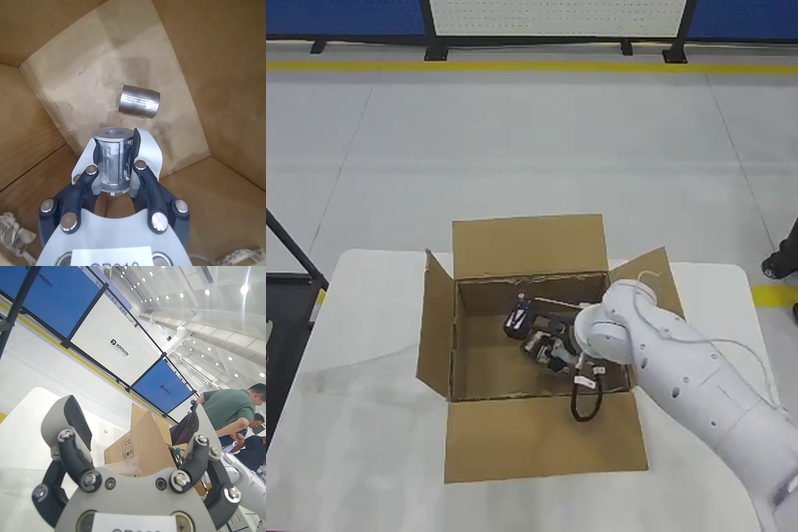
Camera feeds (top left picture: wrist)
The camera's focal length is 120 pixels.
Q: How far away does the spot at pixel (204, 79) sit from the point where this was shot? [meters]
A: 0.151 m
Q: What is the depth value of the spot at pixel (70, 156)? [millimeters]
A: 205 mm
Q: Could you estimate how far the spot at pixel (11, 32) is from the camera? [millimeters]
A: 109 mm
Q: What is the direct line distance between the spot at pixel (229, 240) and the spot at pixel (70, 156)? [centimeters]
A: 23.2 cm
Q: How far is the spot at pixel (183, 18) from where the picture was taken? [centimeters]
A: 12.6 cm
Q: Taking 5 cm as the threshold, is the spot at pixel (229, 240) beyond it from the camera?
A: yes
